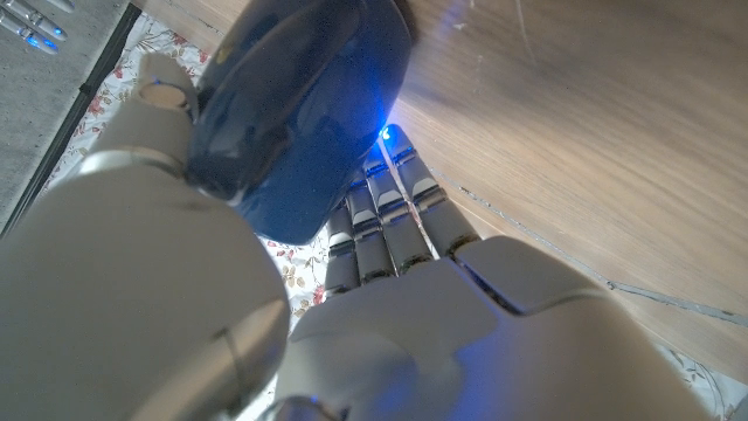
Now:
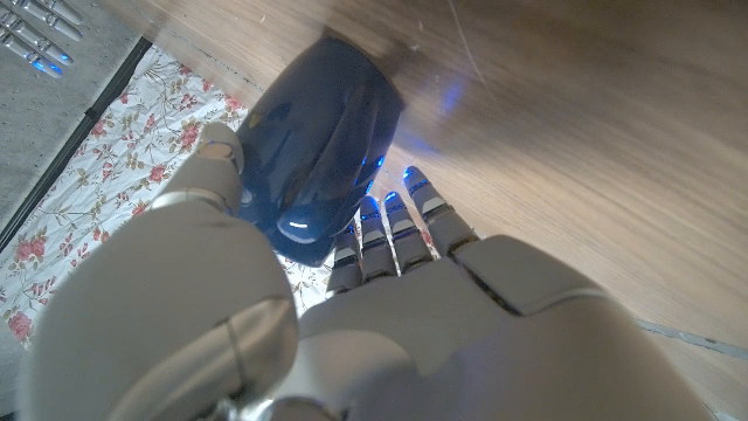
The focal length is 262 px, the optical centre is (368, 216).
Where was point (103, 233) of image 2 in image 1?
hidden
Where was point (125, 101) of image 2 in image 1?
[120, 75]
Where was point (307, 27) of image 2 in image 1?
out of view
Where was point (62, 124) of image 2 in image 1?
[57, 102]
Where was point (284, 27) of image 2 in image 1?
out of view
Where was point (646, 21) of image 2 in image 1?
out of view
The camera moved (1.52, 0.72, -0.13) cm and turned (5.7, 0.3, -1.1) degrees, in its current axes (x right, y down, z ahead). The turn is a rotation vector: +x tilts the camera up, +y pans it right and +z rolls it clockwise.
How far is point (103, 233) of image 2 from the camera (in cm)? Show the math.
Same point in image 1: hidden, so can't triangulate
Depth ≈ 71.5 cm
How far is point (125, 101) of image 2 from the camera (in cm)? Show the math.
Same point in image 1: (120, 75)
Lens distortion: small, but non-square pixels can throw off triangulation
Depth ≈ 76.3 cm
